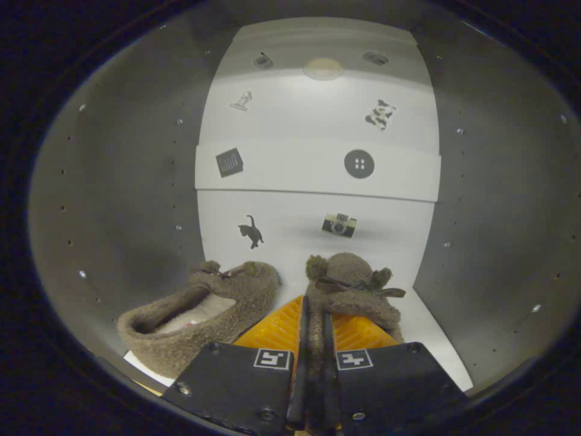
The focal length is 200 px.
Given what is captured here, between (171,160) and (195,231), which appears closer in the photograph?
(171,160)

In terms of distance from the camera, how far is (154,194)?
0.183 meters

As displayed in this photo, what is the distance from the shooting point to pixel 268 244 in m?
0.263

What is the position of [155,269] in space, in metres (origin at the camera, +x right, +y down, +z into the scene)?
(-0.166, 0.068, 0.184)

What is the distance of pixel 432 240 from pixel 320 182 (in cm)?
17.8

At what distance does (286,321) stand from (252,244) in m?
0.177

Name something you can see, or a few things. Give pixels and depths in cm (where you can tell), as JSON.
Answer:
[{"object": "white back panel", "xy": [318, 175], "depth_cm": 22.9}, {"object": "white cabinet floor", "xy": [436, 338], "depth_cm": 12.5}, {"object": "round light", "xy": [322, 68]}, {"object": "open shoe cabinet", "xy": [121, 200]}]

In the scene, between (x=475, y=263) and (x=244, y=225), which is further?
(x=244, y=225)

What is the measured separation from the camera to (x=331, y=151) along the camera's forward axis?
0.219m

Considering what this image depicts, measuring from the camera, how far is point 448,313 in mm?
138

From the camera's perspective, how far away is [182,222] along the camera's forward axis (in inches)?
9.41

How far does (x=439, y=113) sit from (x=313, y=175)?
0.710 feet

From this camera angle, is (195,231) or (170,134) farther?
(195,231)

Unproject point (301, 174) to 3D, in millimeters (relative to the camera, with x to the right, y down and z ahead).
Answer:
(12, -60, 232)

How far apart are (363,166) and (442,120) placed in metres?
0.149

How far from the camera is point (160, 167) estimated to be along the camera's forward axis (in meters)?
0.185

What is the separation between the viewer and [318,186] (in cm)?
23.2

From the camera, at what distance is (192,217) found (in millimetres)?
260
